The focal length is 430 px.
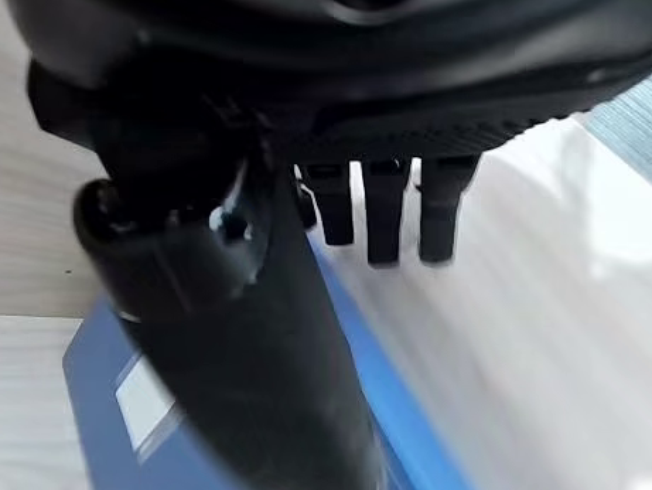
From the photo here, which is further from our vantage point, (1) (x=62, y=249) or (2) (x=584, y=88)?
(1) (x=62, y=249)

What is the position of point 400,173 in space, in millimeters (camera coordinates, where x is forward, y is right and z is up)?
(122, 21, 20)

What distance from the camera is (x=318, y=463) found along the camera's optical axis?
80 mm

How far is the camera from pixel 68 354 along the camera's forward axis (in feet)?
1.047

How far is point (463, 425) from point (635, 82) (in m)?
0.159

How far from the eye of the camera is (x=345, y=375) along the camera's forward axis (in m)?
0.079

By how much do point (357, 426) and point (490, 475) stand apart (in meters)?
0.121

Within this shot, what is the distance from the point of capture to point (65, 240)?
302mm

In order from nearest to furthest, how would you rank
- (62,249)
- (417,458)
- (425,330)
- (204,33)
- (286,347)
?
(204,33) < (286,347) < (417,458) < (425,330) < (62,249)

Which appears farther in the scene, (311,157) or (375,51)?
(311,157)

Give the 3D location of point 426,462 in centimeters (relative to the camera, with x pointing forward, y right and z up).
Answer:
(14.9, 3.7, -7.9)

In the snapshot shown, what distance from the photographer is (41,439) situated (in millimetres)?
278

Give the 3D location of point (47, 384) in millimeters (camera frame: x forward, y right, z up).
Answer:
(304, -201, -101)

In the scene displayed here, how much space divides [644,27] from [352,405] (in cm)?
7.1

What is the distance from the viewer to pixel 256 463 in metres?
0.077

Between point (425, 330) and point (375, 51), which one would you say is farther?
point (425, 330)

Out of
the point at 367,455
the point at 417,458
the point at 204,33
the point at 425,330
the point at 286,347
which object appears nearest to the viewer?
the point at 204,33

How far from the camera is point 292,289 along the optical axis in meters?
0.065

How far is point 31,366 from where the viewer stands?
12.07 inches

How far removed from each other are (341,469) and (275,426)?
2.1 cm

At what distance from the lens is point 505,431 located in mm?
169

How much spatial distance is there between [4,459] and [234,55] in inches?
12.77

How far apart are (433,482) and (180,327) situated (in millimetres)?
125
